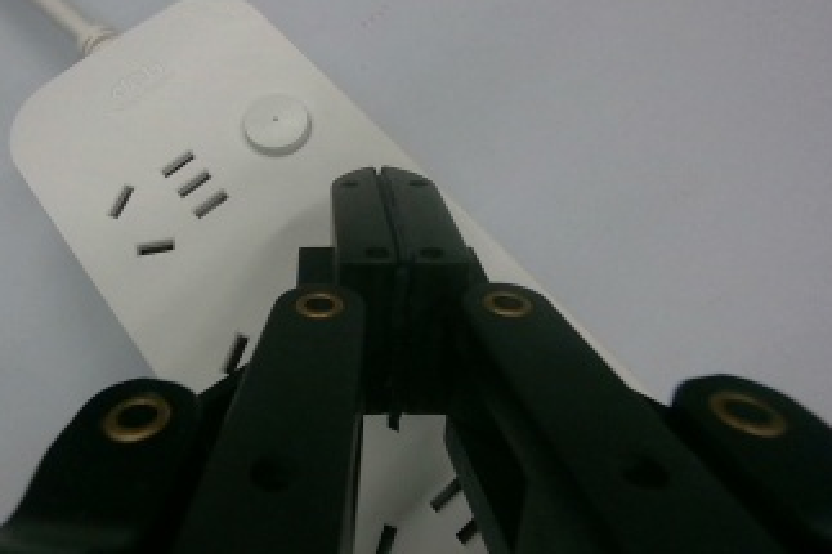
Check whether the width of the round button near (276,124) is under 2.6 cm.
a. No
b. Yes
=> b.
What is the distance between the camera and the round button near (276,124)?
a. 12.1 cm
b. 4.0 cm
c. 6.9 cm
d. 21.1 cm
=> a.
